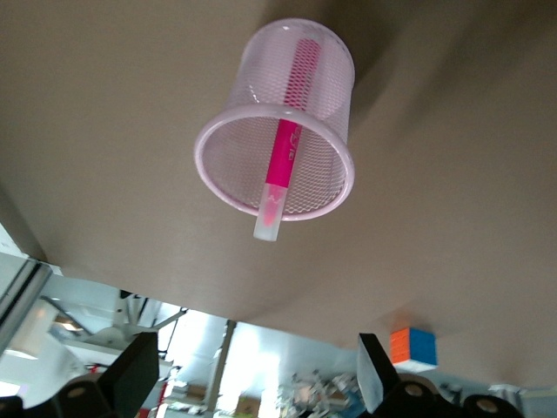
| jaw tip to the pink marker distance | 0.110 m |
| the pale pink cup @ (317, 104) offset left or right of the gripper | Right 0.028 m |
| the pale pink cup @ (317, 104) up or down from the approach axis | Up |
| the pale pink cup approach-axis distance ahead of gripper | 0.010 m |
